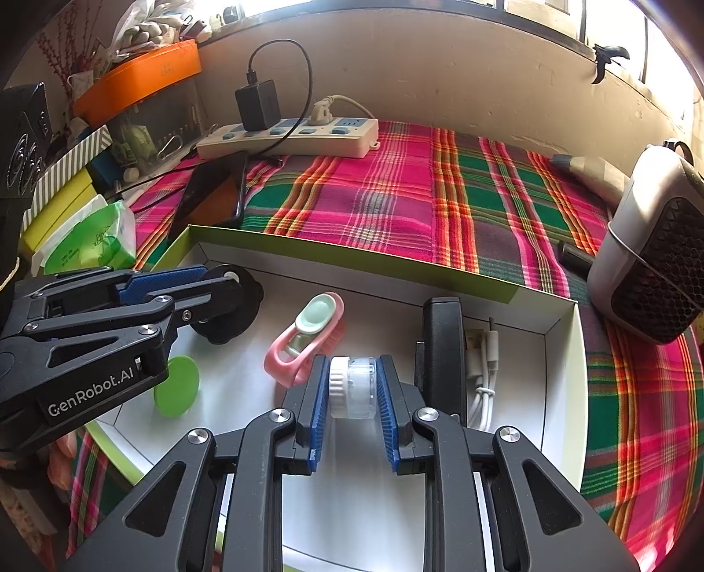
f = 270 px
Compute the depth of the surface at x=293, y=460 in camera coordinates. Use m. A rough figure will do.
0.06

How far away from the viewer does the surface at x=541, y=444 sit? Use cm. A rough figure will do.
10

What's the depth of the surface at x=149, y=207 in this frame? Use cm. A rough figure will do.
25

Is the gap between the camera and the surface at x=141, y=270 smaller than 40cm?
yes

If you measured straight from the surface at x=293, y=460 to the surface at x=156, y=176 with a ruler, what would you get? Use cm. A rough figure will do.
45

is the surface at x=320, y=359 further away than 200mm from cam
no

